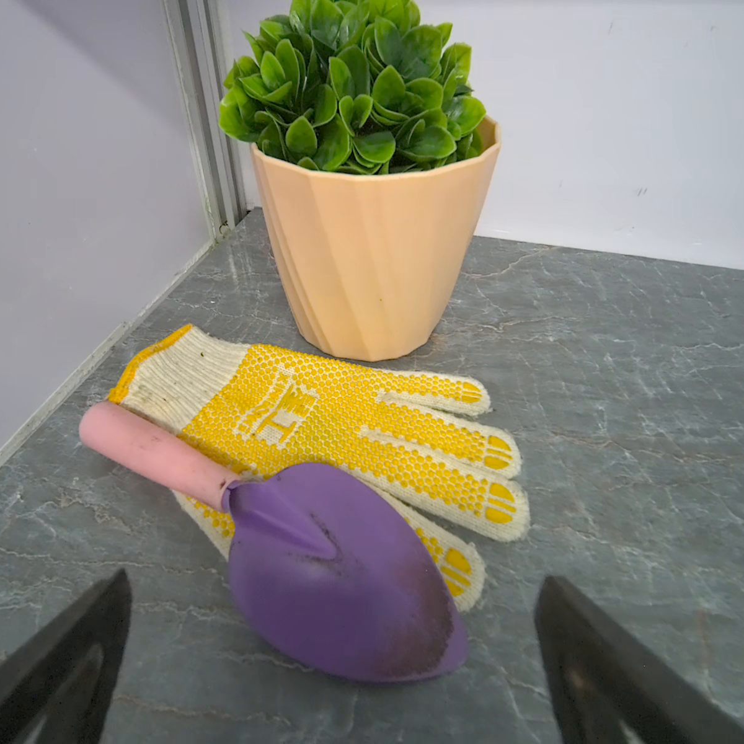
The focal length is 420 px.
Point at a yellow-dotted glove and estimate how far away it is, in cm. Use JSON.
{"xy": [271, 409], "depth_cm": 24.9}
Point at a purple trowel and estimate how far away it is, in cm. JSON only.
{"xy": [337, 584], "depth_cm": 16.5}
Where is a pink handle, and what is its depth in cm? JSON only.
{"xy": [135, 442], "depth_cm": 21.3}
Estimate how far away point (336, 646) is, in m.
0.157
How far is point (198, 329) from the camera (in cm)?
29.4
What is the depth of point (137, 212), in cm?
36.1
